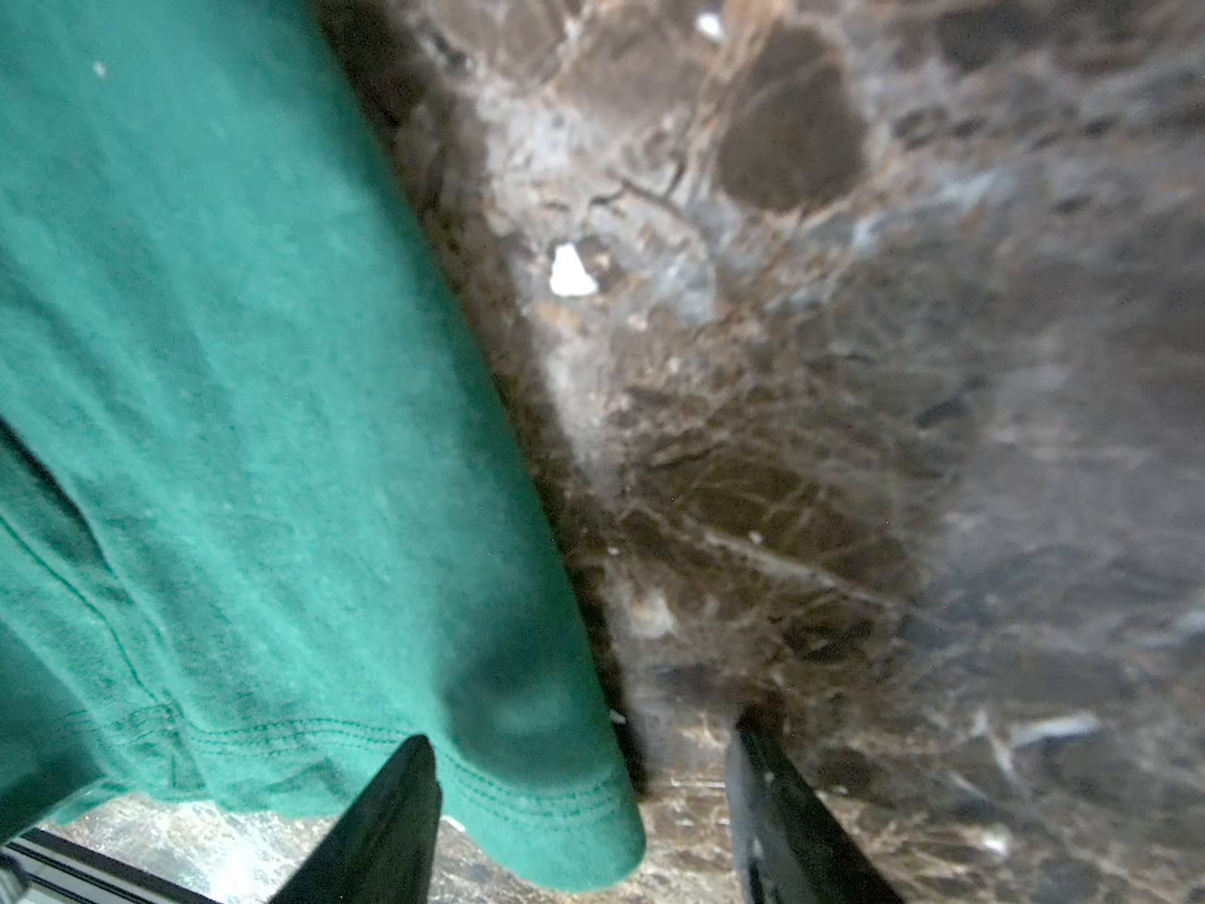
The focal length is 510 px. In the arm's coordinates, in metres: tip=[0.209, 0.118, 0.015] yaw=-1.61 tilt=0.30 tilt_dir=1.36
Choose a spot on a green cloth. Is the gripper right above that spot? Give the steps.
Green cloth: at (212, 563)
Going straight down, the gripper lands at: (582, 748)
Error right in the image ~ -0.080 m
Error up in the image ~ 0.023 m
Image right, in the arm's axes = (cos(yaw), sin(yaw)) = (cos(-1.61), sin(-1.61)) = (-0.039, -0.999)
Image up, in the arm's axes = (-sin(yaw), cos(yaw)) = (0.999, -0.039)
Move = error right * image right + error up * image up = -0.080 * (-0.039, -0.999) + 0.023 * (0.999, -0.039) = (0.026, 0.079) m
New position = tip + move = (0.209, 0.118) + (0.026, 0.079) = (0.235, 0.197) m
Distance to move = sqrt(0.026**2 + 0.079**2) = 0.083 m
Lined up (within 0.02 m)? 0.083 >= 0.02, so no
